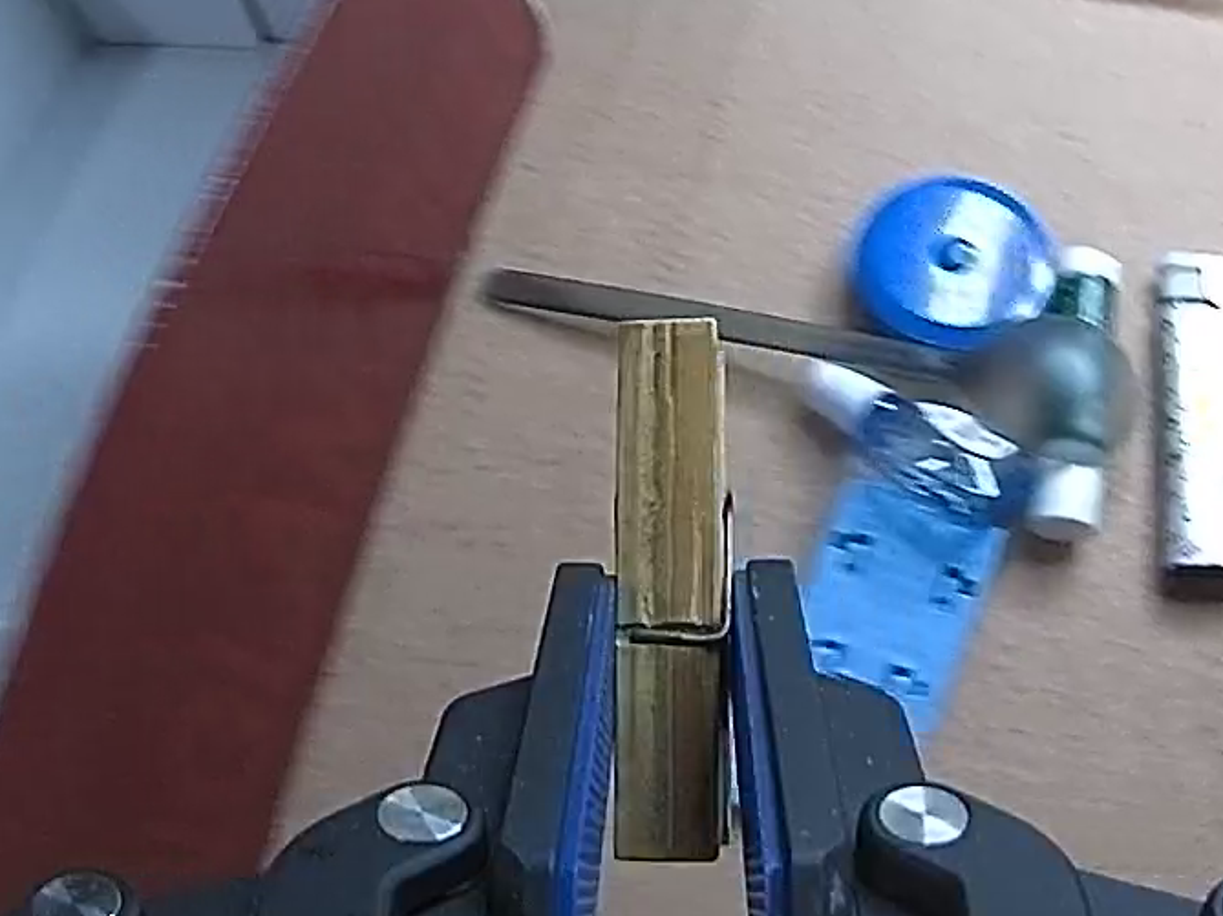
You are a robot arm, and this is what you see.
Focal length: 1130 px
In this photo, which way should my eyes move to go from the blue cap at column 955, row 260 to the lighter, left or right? right
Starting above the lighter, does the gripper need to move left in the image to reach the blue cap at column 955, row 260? yes
